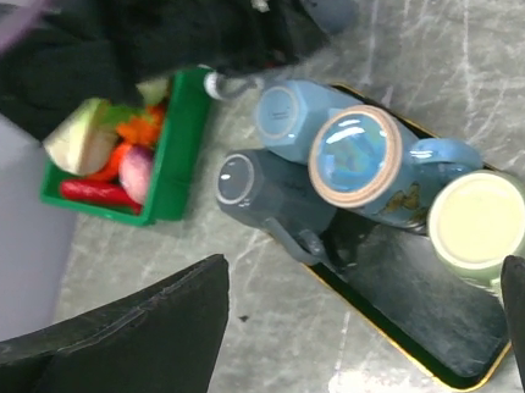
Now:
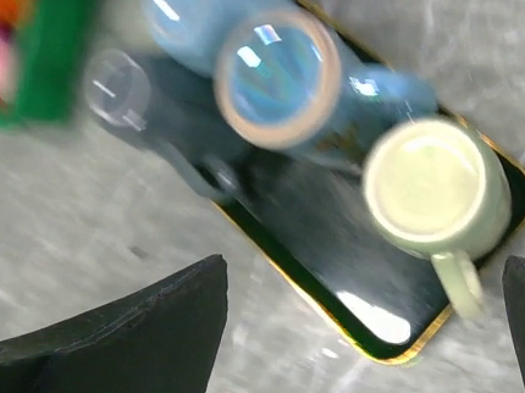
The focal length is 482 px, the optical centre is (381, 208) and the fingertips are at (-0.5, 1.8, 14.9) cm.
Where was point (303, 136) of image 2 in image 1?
[375, 195]
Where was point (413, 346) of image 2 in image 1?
[486, 375]
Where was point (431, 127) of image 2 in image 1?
[478, 177]
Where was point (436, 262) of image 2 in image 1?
[493, 285]
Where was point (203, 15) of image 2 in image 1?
[296, 118]
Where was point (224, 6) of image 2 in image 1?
[311, 111]
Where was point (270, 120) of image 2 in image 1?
[349, 186]
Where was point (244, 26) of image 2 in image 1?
[328, 121]
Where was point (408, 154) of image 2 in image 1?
[461, 199]
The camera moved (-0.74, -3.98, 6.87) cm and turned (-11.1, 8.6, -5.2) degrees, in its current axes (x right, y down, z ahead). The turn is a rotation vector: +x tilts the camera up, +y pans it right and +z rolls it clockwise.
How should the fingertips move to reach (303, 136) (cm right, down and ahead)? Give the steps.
Same point in image 1: (375, 195)
Lens distortion: small
With the camera's turn undone = (375, 195) rotated by (11.1, -8.6, 5.2) degrees = (306, 95)
Disparity in y = 95 - 136 = -41 px
Pixels from centre = 95 - 208 = -113 px
Depth = (focal length · move down - pixels from centre · move ahead) / disparity = (482 · (-3.98) - (-113) · 6.87) / (-41) = (-1918.36 - (-776.31)) / (-41) = -1142.05 / (-41) = 27.9 cm
Right of the camera = (x - centre x) · depth / focal length = (303 - 381) · 27.9 / 482 = -4.5 cm
Down from the camera = (y - centre y) · depth / focal length = (136 - 208) · 27.9 / 482 = -4.2 cm
From the fingertips = (right, down, depth) - fingertips = (-4.5, -4.2, 27.9) - (-0.5, 1.8, 14.9) = (-4.0, -6.0, 13.0) cm
Between the fingers? no
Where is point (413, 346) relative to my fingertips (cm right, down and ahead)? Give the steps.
Same point in image 1: (486, 375)
Lens distortion: small
With the camera's turn undone = (486, 375) rotated by (11.1, -8.6, 5.2) degrees = (398, 279)
Disparity in y = 279 - 346 = -67 px
Pixels from centre = 279 - 208 = 71 px
Depth = (focal length · move down - pixels from centre · move ahead) / disparity = (482 · (-3.98) - 71 · 6.87) / (-67) = (-1918.36 - 487.77) / (-67) = -2406.13 / (-67) = 35.9 cm
Right of the camera = (x - centre x) · depth / focal length = (413 - 381) · 35.9 / 482 = 2.4 cm
Down from the camera = (y - centre y) · depth / focal length = (346 - 208) · 35.9 / 482 = 10.3 cm
From the fingertips = (right, down, depth) - fingertips = (2.4, 10.3, 35.9) - (-0.5, 1.8, 14.9) = (2.9, 8.5, 21.0) cm
Between the fingers? no
